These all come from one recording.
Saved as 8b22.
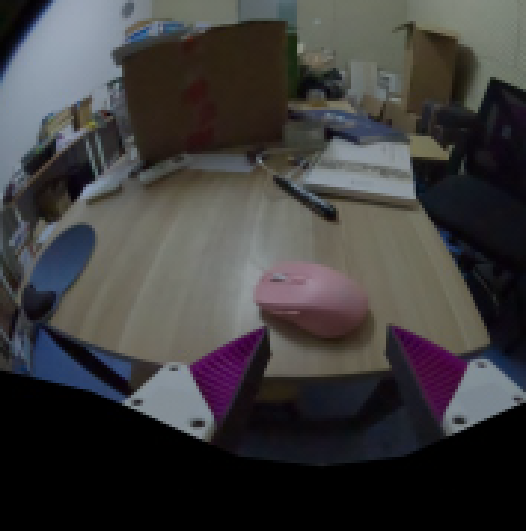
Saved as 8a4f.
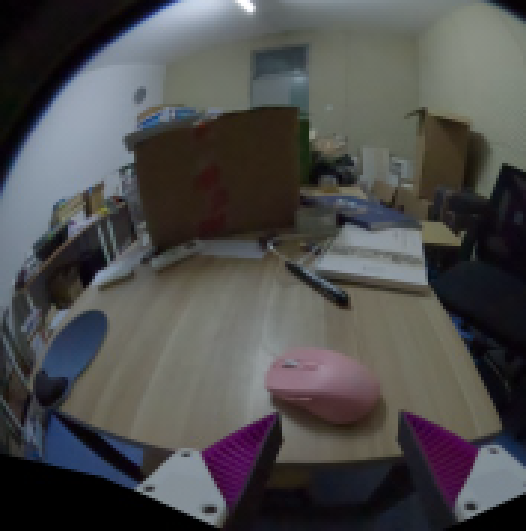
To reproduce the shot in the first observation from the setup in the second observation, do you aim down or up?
down
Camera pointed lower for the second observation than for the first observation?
no
